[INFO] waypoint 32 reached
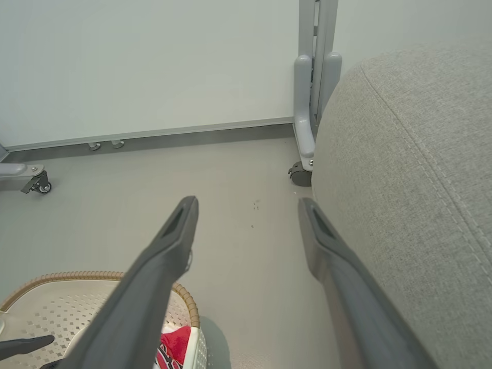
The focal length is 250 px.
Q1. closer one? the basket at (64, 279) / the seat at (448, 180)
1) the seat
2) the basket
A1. 1

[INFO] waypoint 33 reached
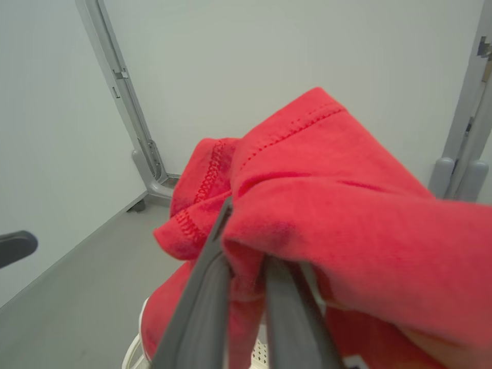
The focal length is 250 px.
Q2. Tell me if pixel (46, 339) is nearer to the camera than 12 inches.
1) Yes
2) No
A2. 2

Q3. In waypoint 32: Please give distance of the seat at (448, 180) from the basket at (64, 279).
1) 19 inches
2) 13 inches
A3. 1

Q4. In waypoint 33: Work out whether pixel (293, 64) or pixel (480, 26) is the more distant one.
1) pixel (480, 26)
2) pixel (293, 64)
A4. 2

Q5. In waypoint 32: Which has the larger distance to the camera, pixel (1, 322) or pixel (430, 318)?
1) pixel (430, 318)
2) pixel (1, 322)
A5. 2

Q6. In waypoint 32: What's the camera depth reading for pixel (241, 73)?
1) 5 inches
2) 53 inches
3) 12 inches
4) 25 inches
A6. 4

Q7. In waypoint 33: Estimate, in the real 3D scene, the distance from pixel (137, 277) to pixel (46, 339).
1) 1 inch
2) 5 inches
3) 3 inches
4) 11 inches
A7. 4

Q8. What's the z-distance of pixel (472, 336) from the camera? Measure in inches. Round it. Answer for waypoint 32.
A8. 5 inches

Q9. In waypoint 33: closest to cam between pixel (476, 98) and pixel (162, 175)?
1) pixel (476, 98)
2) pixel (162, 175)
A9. 1

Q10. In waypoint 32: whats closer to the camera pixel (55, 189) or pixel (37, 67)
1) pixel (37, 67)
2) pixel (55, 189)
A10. 1

